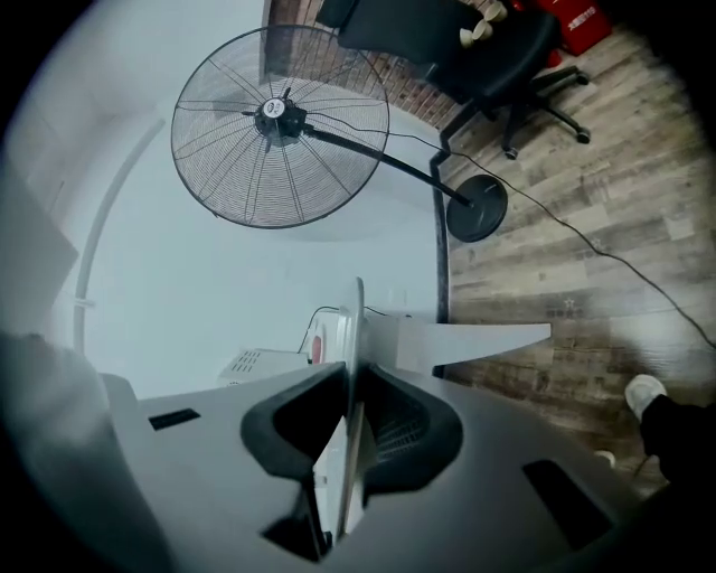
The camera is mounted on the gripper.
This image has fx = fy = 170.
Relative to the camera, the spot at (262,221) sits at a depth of 20 inches.
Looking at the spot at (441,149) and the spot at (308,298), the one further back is the spot at (441,149).
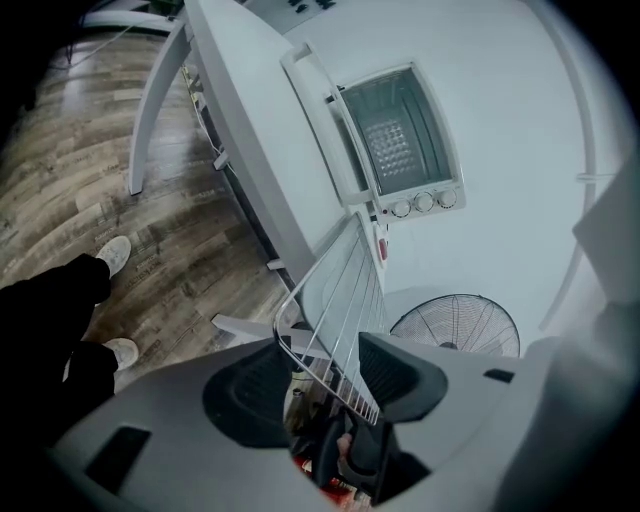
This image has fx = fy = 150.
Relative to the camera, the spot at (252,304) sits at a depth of 33 inches.
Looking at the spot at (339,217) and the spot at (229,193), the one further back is the spot at (229,193).
